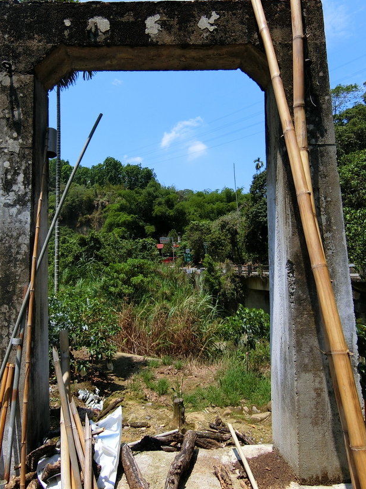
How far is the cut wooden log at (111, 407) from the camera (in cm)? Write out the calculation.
Edge pixels: (96, 418), (123, 397)
Real size ≈ 38.7 cm
Size in pixels = √((123 − 96)² + (418 − 397)²) = 34 px
Focal length ≈ 380 px
Distance = focal length × real size / size in pixels = 380 × 38.7 / 34 = 432.5 cm
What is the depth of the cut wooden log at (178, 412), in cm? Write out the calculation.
Edge pixels: (178, 397), (178, 428)
Real size ≈ 31.0 cm
Size in pixels = 428 − 397 = 31 px
Distance = focal length × real size / size in pixels = 380 × 31.0 / 31 = 380.0 cm
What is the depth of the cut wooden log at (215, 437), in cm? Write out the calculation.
Edge pixels: (196, 433), (231, 437)
Real size ≈ 28.2 cm
Size in pixels = √((231 − 196)² + (437 − 433)²) = 35 px
Distance = focal length × real size / size in pixels = 380 × 28.2 / 35 = 306.2 cm
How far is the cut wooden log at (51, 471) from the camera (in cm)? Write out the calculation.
Edge pixels: (41, 476), (60, 464)
Real size ≈ 13.4 cm
Size in pixels = √((60 − 41)² + (476 − 464)²) = 22 px
Distance = focal length × real size / size in pixels = 380 × 13.4 / 22 = 231.5 cm
